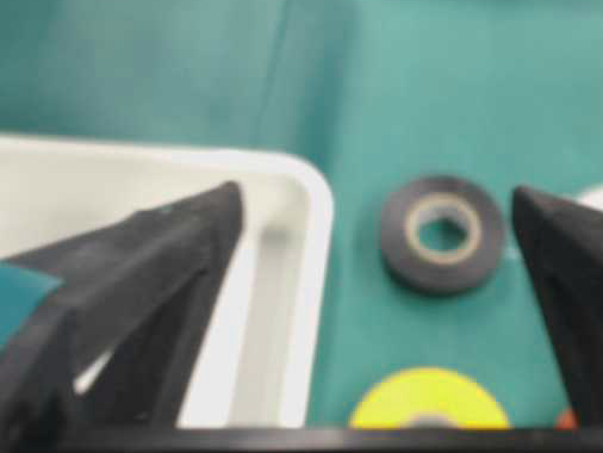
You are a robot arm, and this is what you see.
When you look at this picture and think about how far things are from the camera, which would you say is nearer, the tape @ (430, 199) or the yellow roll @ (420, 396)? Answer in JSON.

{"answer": "yellow roll"}

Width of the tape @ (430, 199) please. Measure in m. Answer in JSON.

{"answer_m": 0.065}

